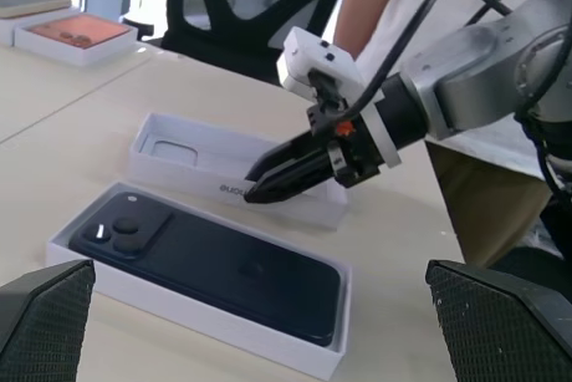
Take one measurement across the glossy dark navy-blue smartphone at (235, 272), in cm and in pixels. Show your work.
Actual size: about 15.3 cm
Edges: (90, 218), (337, 310)
Size in pixels = sqrt((337 - 90)^2 + (310 - 218)^2) = 264 px
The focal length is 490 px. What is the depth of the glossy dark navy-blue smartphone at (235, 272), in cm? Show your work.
Distance = focal length * actual size / size in pixels = 490 * 15.3 / 264 = 28.4 cm
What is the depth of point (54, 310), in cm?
8.1
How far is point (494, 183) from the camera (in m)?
0.817
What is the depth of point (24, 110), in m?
0.427
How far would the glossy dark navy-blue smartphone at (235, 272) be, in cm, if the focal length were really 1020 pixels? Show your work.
Distance = focal length * actual size / size in pixels = 1020 * 15.3 / 264 = 59.1 cm
